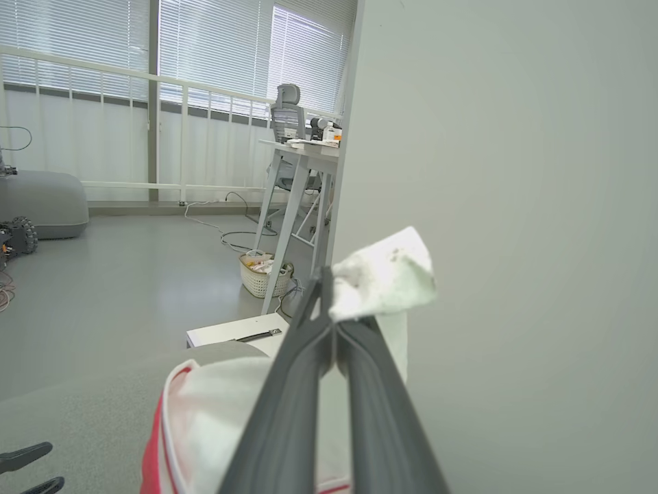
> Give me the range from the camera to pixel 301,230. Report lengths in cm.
278 centimeters
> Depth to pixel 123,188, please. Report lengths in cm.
274 centimeters
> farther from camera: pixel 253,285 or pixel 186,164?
Pixel 186,164
